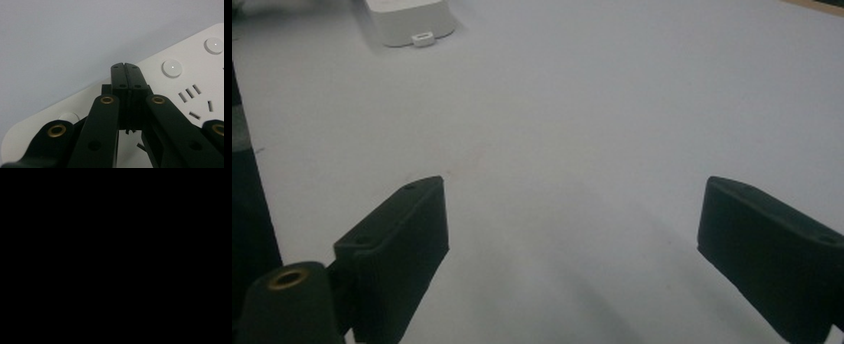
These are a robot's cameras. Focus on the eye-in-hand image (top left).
Q1. From where the camera is, is pixel (150, 125) the more distant one compared to pixel (128, 139)? Yes or no?
A1. no

Q2. Give me the depth of the strip at pixel (218, 80). (Unit: cm) Number only.
A2. 11.0

Q3. Kindly provide the distance between pixel (150, 125) and pixel (128, 139). (Unit: cm) Number only.
A3. 3.0

Q4. Along the viewing direction, how far away is pixel (197, 10) in cm? Number only.
A4. 17.3

Q5. What's nearer the camera in this picture, pixel (26, 17) or pixel (20, 150)?
A5. pixel (20, 150)

